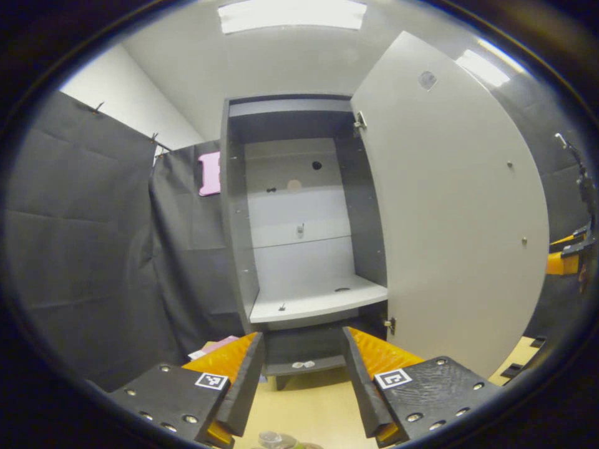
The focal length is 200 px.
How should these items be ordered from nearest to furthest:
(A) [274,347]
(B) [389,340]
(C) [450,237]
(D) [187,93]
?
(C) [450,237]
(B) [389,340]
(A) [274,347]
(D) [187,93]

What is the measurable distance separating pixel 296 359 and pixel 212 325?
0.633m

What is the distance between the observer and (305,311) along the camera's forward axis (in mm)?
422

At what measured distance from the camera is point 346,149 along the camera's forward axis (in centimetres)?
65.4

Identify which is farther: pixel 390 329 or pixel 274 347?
pixel 274 347

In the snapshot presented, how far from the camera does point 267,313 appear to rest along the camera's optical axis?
0.430m

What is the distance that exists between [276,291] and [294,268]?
12.6 centimetres

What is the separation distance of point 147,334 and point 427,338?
113.5cm

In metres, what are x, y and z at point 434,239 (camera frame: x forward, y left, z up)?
(0.296, -0.241, -0.029)

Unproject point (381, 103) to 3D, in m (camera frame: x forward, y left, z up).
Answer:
(0.362, -0.196, 0.329)

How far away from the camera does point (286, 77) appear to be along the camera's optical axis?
1.856m

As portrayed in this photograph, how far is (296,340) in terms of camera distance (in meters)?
0.576

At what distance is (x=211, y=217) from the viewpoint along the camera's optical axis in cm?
103.9

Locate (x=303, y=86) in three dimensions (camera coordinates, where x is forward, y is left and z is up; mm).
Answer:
(2094, -63, 2117)

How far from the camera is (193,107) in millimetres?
2088

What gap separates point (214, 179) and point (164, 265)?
656mm

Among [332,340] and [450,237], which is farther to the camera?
[332,340]

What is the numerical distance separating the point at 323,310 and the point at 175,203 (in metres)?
1.059

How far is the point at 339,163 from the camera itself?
2.523ft

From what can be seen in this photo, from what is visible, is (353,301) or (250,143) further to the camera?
(250,143)

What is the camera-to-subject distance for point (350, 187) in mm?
691

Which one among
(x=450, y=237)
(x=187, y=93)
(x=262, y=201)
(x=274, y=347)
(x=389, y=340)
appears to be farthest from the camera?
(x=187, y=93)

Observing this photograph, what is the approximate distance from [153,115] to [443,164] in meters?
2.623
